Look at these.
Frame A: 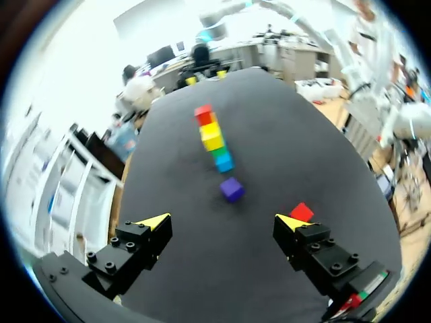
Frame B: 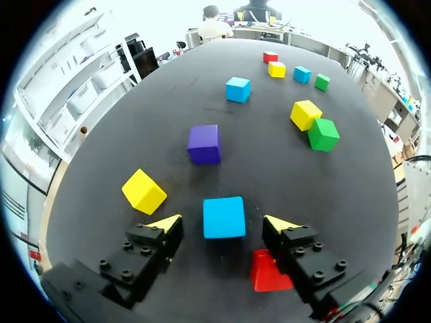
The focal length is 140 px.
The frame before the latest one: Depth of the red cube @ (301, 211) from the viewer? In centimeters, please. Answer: 19.4 centimeters
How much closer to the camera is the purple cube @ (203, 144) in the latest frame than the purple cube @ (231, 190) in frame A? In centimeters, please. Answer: 11.9 centimeters
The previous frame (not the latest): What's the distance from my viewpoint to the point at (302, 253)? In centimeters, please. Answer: 5.6 centimeters
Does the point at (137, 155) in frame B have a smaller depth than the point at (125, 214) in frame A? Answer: yes
